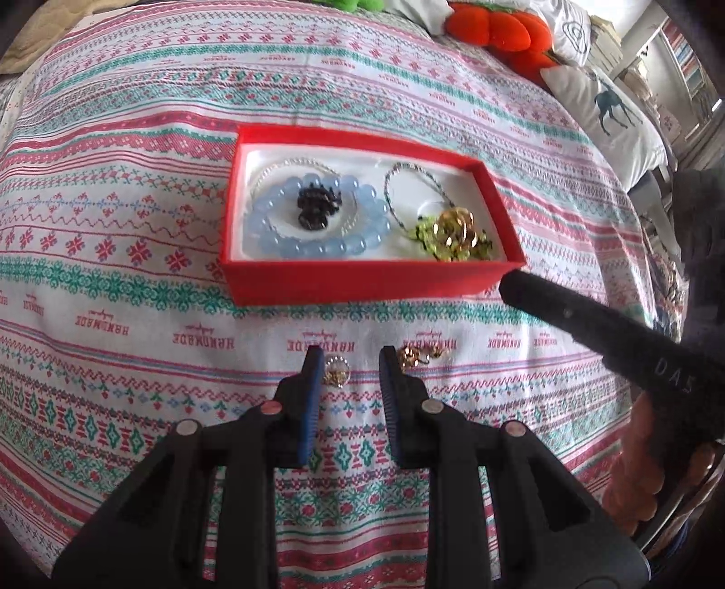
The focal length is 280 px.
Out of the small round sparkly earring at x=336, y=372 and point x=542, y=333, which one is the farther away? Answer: point x=542, y=333
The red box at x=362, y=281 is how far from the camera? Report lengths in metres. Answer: 0.140 m
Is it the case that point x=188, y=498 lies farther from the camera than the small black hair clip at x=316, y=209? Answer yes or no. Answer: no
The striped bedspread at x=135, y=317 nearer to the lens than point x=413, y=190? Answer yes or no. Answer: yes
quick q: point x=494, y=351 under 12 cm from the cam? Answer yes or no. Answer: no
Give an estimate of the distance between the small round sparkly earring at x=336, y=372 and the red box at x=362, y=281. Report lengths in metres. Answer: 0.055 m
